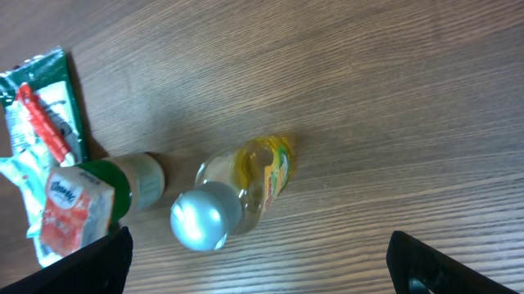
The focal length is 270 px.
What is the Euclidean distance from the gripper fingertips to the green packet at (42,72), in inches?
Straight-line range from the fingertips to the green packet at (42,72): 15.9 in.
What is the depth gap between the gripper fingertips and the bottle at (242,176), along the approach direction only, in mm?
Along the tool axis, the bottle at (242,176) sits beyond the tool tip by 66 mm.
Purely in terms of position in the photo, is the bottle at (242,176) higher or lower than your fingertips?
In the photo, the bottle at (242,176) appears higher than the fingertips.
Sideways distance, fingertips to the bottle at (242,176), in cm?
Seen from the wrist camera, the bottle at (242,176) is offset from the fingertips by 1.0 cm left.
